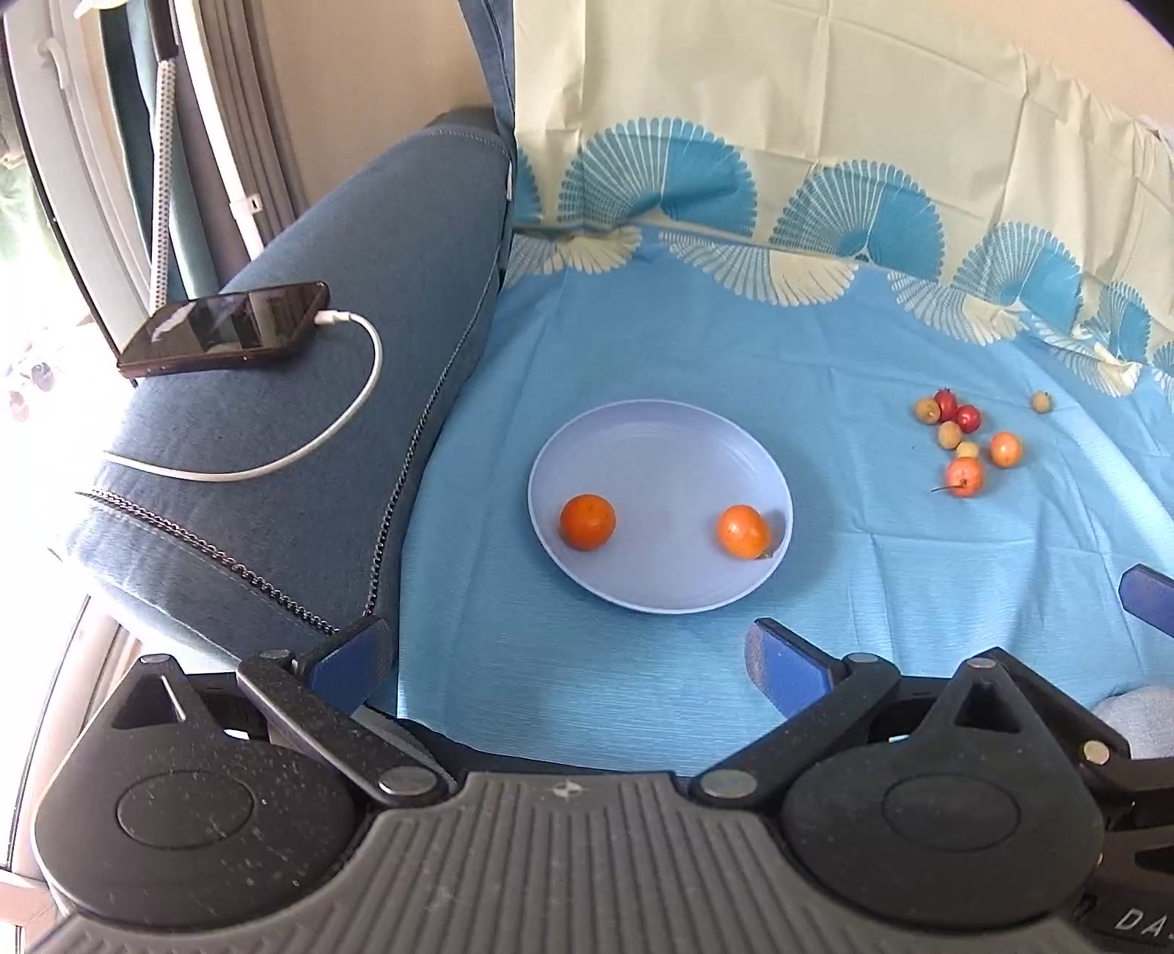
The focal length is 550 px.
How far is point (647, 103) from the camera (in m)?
0.55
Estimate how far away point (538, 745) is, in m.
0.31
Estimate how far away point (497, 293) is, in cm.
61.7
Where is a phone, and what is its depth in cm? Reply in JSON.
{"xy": [258, 326], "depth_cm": 29.5}
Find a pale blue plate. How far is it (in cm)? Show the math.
Location: (670, 465)
Endpoints: (529, 506), (792, 506)
Apparent size = 792 − 529 = 263 px
Physical size ≈ 20.0 cm
Depth = focal length × physical size / apparent size = 550 × 20.0 / 263 = 41.8 cm
